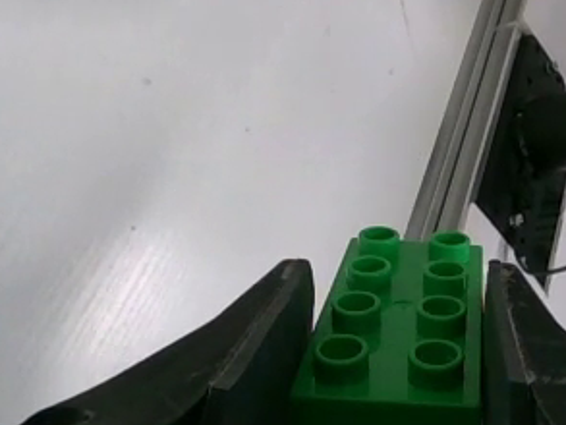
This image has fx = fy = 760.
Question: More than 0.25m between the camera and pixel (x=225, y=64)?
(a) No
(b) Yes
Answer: (b)

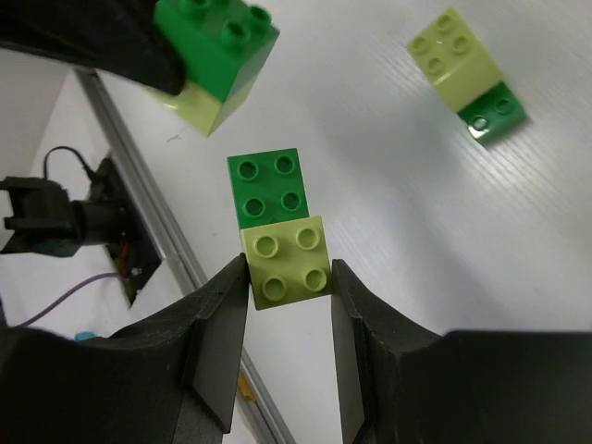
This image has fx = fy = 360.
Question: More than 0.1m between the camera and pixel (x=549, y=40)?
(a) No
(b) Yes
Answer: (b)

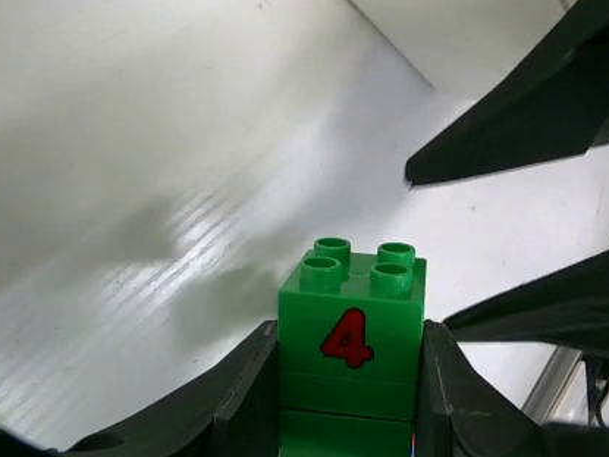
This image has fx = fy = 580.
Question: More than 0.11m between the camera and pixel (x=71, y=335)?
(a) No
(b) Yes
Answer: (b)

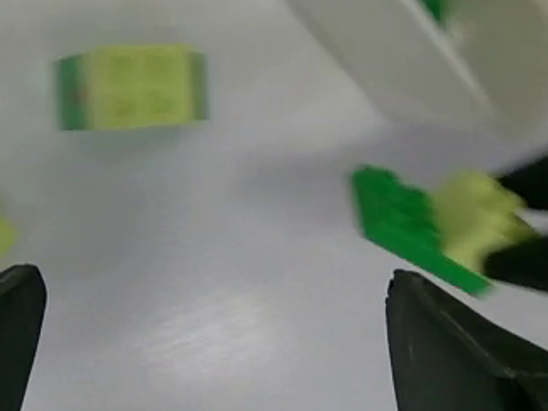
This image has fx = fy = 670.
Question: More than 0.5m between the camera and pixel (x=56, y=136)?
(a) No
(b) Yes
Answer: (a)

